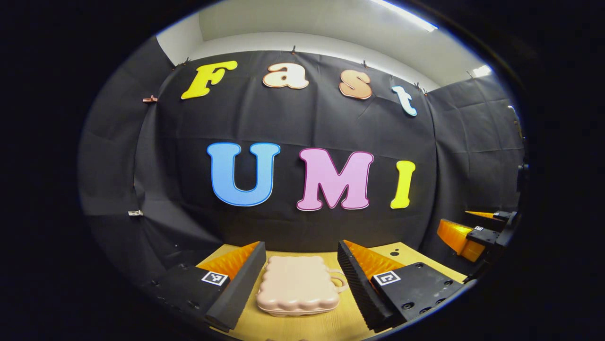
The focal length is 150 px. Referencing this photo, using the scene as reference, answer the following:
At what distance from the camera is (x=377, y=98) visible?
67.8 cm

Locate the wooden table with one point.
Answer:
(331, 327)

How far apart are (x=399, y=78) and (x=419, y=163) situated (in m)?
0.679

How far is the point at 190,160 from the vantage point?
614 millimetres

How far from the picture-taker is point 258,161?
0.646 metres

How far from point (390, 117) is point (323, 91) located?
40.1cm

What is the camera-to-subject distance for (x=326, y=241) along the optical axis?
70.4cm

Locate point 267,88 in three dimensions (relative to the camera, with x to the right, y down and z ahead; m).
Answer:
(-0.172, -0.485, 0.643)

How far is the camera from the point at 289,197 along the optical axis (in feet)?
2.191

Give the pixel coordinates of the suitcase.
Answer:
[298, 291]

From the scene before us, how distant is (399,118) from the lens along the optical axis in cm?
68.5

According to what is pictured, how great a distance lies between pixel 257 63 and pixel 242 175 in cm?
74.6

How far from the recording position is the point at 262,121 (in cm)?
64.9

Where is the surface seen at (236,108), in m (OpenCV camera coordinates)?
(-0.317, -0.361, 0.630)

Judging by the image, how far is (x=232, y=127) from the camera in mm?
633

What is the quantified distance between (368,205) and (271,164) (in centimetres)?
52.9
